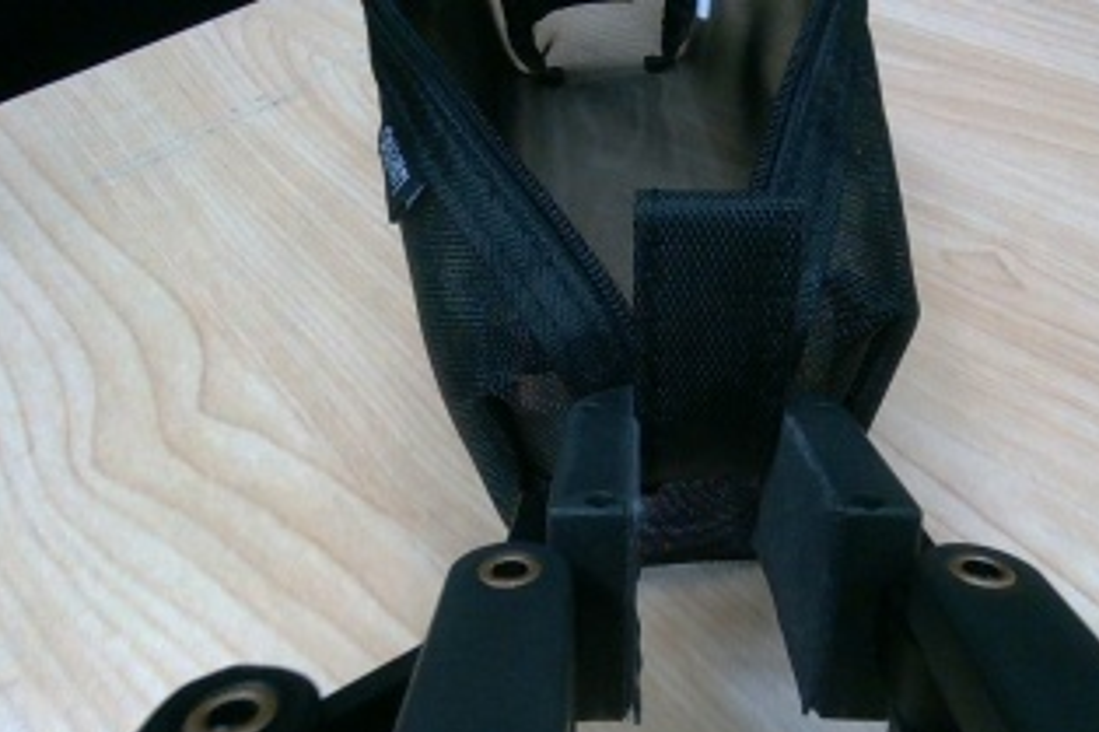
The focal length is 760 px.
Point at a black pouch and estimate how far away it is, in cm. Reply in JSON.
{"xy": [691, 288], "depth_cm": 8.3}
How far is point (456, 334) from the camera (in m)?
0.104
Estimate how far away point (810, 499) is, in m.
0.081
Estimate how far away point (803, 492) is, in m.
0.084
